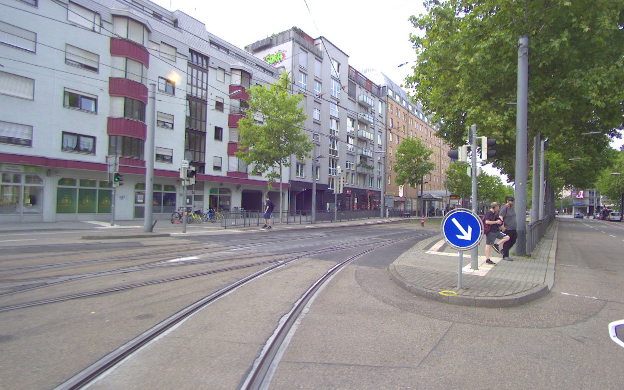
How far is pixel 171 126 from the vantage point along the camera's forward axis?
26.9 meters

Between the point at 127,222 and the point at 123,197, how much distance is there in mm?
3984

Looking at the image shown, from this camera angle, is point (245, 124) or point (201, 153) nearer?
point (245, 124)

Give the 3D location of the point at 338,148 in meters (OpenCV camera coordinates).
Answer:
(3.63, -7.13, 48.64)

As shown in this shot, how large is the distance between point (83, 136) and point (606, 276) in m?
27.6

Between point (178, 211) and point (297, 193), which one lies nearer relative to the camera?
point (178, 211)

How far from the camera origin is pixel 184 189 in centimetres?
2811

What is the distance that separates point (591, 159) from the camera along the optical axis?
49.9 m

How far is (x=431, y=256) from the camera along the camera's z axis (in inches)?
380

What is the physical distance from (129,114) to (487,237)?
27.8 metres

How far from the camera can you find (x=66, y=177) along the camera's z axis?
21232 mm

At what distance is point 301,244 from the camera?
37.9 ft

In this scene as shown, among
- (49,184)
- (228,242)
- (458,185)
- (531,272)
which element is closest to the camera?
(531,272)

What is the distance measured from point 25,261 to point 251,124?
541 inches

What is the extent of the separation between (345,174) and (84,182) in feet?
117

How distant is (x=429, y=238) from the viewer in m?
13.9

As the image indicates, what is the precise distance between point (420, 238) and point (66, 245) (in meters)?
12.7

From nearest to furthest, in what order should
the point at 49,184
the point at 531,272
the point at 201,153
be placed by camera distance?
the point at 531,272, the point at 49,184, the point at 201,153

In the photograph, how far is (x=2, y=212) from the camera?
18.7 m

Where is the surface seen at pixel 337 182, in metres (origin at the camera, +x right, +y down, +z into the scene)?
(1.92, -1.20, 26.95)

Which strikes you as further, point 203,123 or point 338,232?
point 203,123

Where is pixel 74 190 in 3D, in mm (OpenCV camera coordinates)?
(-16173, -424, 21589)

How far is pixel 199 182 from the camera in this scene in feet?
97.2
